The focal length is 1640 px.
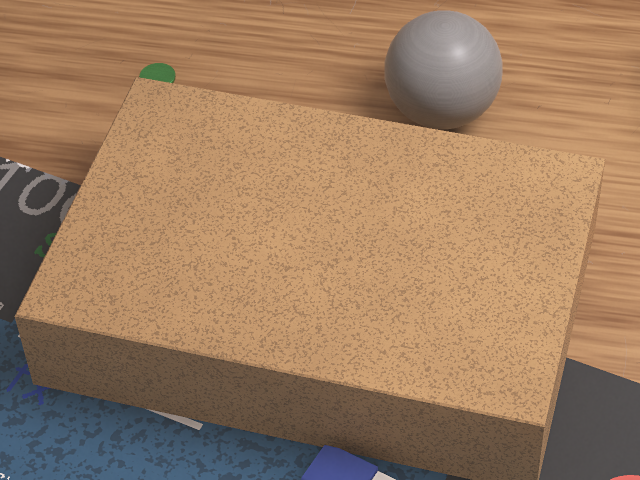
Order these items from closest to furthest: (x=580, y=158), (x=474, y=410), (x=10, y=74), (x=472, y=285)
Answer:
(x=474, y=410)
(x=472, y=285)
(x=580, y=158)
(x=10, y=74)

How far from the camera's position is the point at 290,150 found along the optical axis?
0.72 m

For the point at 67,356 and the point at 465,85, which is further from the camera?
the point at 465,85

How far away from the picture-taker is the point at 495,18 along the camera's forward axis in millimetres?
851

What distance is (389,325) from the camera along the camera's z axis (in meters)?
0.66

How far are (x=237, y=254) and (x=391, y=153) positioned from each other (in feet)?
0.29

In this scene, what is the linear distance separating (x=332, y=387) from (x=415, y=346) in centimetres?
3.7

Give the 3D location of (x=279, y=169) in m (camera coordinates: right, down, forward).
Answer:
(-0.018, -0.031, 0.717)

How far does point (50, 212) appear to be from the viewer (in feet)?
2.53

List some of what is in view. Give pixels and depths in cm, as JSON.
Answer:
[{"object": "ball", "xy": [443, 69], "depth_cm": 75.7}]

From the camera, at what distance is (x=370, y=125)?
0.73 m

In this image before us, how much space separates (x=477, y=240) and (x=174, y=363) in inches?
5.39

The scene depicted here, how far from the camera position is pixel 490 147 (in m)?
0.72

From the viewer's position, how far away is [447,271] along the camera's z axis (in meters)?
0.68

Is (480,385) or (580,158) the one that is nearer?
(480,385)

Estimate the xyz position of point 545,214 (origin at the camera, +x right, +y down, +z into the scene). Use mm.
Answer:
(96, -11, 695)

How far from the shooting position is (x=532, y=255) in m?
0.68

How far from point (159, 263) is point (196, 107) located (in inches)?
3.67
